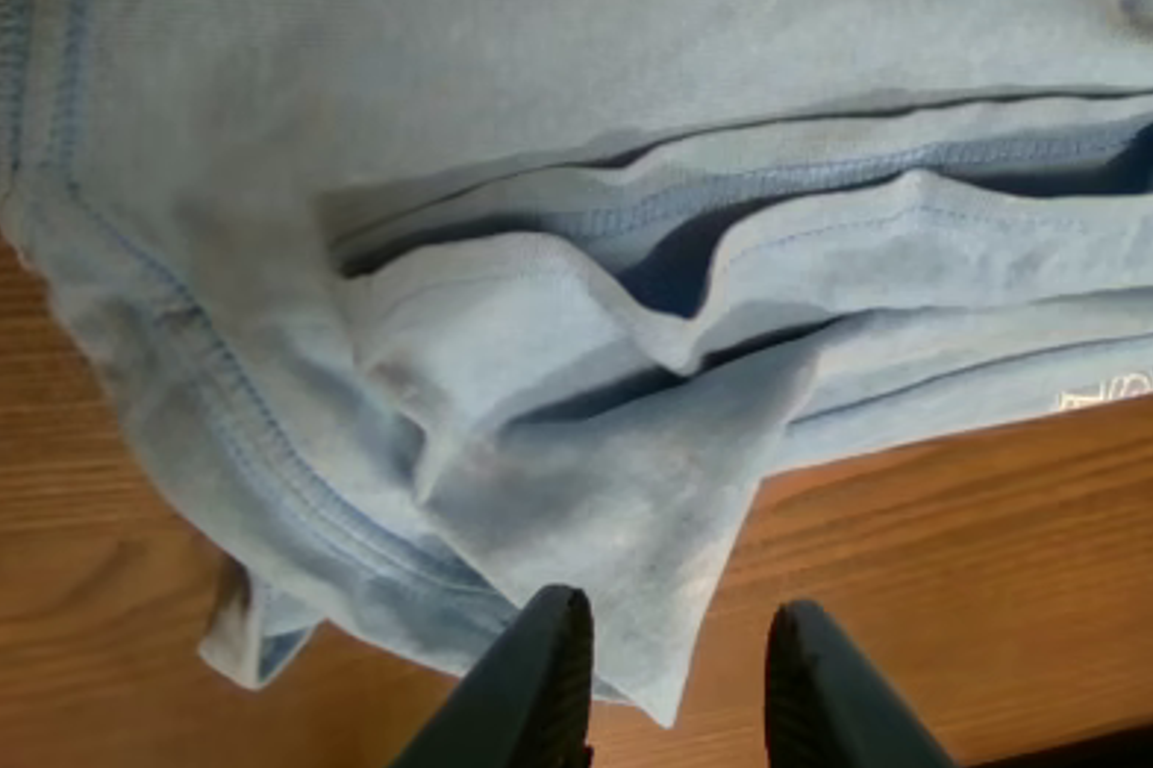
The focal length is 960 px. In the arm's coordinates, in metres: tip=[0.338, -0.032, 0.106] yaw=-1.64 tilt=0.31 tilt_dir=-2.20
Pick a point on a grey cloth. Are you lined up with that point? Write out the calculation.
Grey cloth: pixel (569, 192)
Going straight down, the gripper lands at: (541, 183)
Error right in the picture ≈ 0.005 m
Error up in the picture ≈ -0.003 m
Picture right, in the arm's axes = (cos(yaw), sin(yaw)) = (cos(-1.64), sin(-1.64)) = (-0.069, -0.998)
Picture up, in the arm's axes = (-sin(yaw), cos(yaw)) = (0.998, -0.069)
Move = error right · picture right + error up · picture up = 0.005 · (-0.069, -0.998) + (-0.003) · (0.998, -0.069) = (-0.003, -0.005) m
Target = tip + move = (0.338, -0.032) + (-0.003, -0.005) = (0.335, -0.037) m
Distance to move = √((-0.003)² + (-0.005)²) = 0.006 m
Lined up (within 0.02 m)? 0.006 < 0.02, so yes
